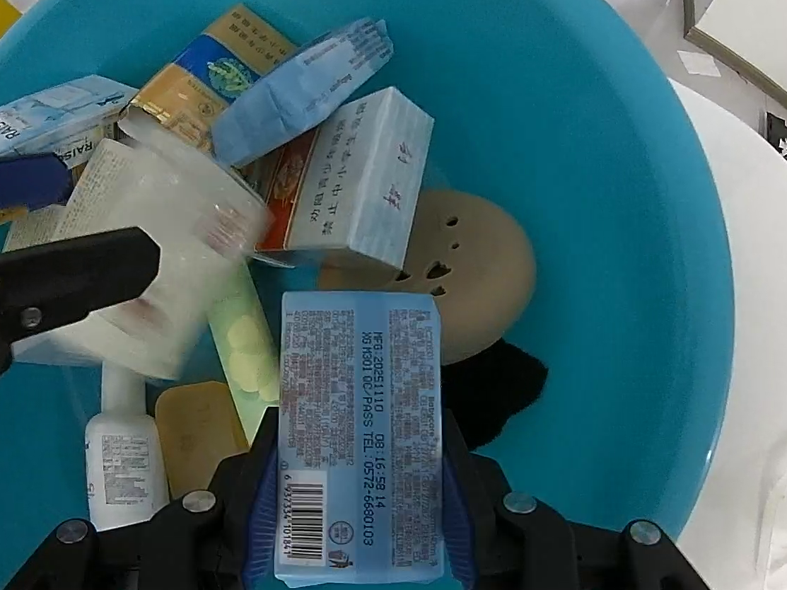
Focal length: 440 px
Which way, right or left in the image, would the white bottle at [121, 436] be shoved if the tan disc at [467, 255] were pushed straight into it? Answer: Left
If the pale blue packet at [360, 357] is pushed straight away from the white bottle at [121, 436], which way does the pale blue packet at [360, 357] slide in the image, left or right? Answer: Right
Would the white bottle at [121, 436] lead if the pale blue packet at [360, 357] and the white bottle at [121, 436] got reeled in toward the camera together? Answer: No
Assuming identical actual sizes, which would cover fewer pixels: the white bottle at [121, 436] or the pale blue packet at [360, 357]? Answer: The white bottle
